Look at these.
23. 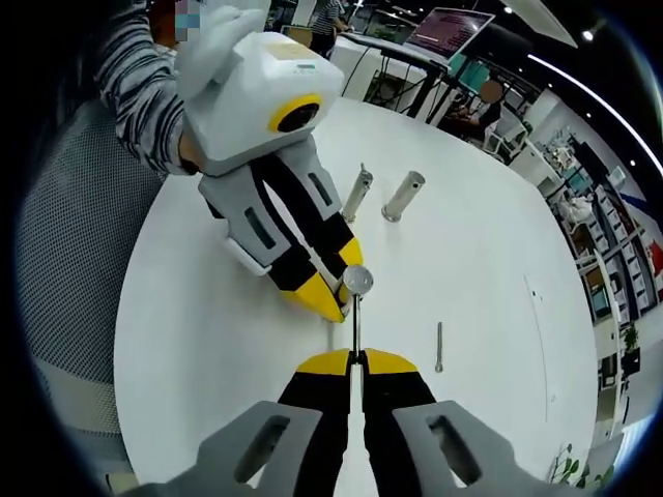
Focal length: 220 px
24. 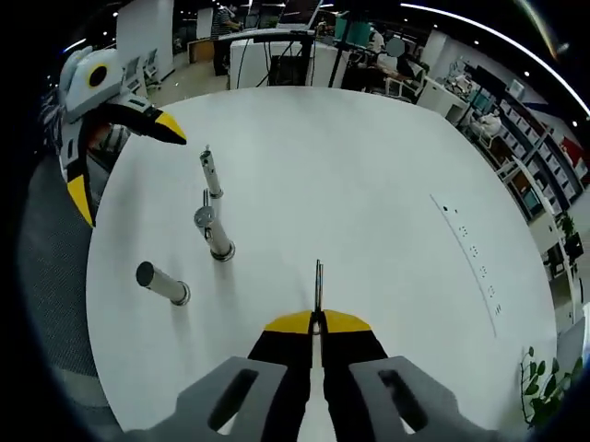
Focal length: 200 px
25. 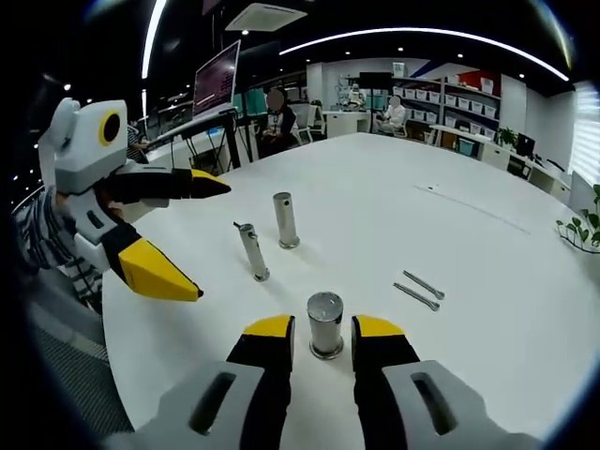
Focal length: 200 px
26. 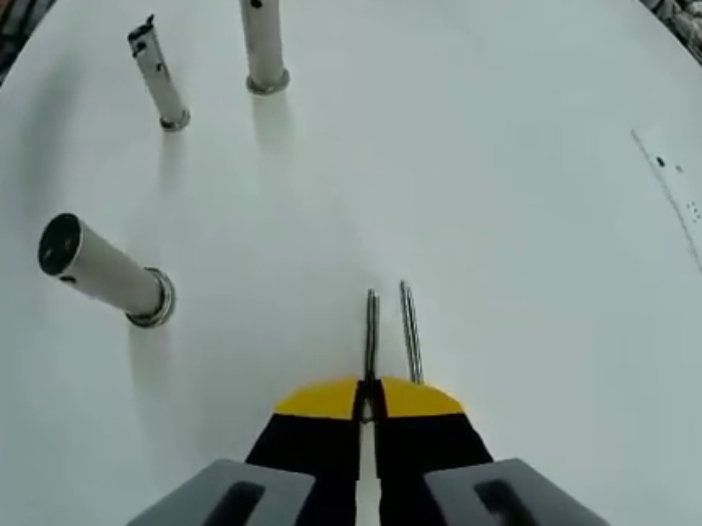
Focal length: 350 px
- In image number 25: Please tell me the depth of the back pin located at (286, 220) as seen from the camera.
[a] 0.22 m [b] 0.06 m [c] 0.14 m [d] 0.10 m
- a
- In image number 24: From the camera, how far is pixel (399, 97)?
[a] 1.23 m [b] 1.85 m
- b
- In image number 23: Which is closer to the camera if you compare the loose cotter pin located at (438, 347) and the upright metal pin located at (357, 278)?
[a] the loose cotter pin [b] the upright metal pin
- b
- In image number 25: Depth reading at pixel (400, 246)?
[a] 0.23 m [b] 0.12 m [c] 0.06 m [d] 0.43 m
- a
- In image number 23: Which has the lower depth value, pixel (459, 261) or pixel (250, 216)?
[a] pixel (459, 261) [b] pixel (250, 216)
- b
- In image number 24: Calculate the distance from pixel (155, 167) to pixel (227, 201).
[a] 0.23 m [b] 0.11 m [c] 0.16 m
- c
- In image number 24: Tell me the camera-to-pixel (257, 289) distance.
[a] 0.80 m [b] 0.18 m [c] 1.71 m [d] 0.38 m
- b
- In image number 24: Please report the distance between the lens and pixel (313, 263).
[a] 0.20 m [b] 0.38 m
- a
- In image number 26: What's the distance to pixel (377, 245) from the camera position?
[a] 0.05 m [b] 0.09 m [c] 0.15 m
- c
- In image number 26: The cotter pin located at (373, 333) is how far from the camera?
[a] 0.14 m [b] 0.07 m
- a
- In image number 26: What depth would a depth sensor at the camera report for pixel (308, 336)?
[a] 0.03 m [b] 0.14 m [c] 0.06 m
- b
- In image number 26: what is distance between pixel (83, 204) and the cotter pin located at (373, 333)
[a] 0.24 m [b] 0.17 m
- b
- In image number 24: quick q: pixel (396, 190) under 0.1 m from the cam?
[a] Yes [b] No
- b
